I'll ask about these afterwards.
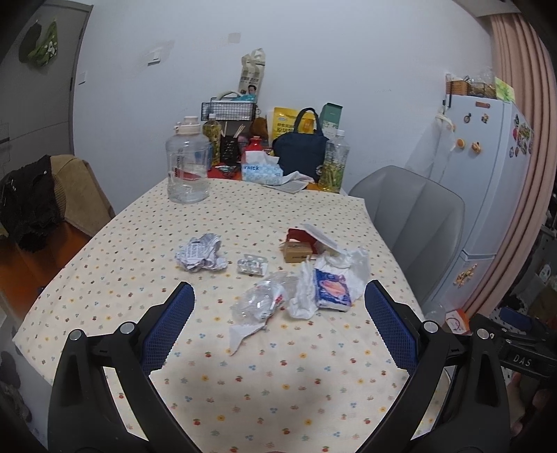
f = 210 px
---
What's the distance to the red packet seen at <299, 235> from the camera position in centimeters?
approx. 39.0 centimetres
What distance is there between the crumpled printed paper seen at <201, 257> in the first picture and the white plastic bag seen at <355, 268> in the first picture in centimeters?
approx. 26.0 centimetres
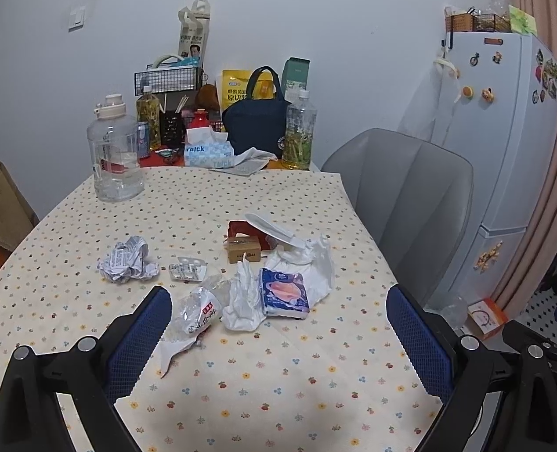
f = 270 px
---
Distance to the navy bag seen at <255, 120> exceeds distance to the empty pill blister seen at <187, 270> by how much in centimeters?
approx. 44.0 centimetres
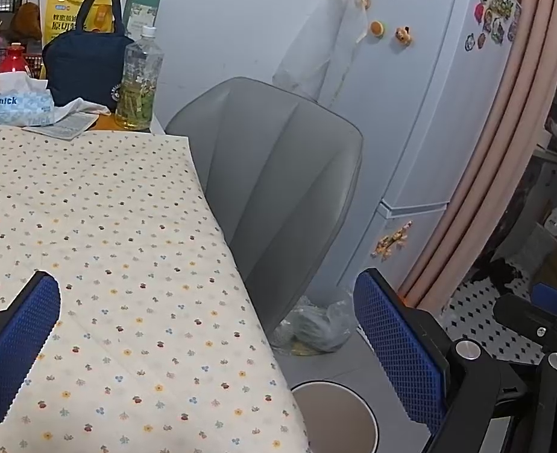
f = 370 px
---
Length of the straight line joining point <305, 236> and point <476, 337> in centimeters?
approx. 155.0 centimetres
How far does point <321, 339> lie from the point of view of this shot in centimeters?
approx. 127.0 centimetres
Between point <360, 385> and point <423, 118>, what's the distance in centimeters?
approx. 96.2 centimetres
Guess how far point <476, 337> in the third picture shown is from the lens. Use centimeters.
approx. 173.4 centimetres
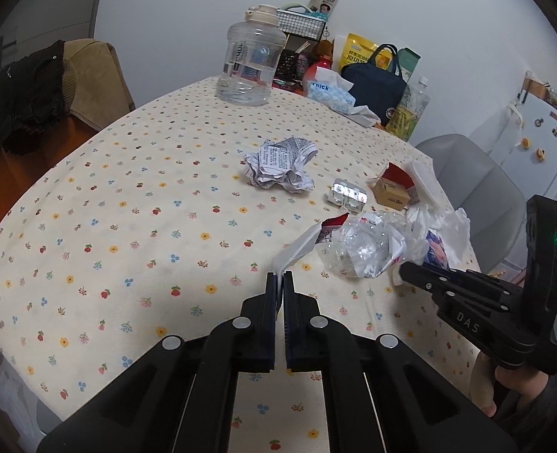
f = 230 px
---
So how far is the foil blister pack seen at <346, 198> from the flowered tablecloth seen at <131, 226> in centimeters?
approx. 22.0 centimetres
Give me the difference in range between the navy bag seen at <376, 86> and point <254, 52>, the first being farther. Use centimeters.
approx. 23.7 centimetres
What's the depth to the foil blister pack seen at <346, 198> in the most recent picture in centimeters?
approx. 24.3 centimetres
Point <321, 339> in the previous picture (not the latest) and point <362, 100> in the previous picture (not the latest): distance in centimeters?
approx. 84.5 centimetres
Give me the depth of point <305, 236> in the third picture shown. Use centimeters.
approx. 74.0 centimetres
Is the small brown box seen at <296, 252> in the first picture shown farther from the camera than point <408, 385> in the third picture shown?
yes
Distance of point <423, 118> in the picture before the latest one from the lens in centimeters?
approx. 106.5 centimetres
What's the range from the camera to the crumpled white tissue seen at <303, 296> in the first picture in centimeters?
approx. 26.1 centimetres
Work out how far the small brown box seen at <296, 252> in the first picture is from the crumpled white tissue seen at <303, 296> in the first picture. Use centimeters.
approx. 11.8 centimetres
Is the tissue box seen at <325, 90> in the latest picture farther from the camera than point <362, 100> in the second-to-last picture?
no
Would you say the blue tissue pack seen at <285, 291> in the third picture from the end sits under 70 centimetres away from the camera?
yes
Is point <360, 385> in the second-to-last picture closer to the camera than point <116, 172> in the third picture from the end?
no
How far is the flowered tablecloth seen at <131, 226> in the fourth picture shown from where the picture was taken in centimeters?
approx. 16.4 centimetres
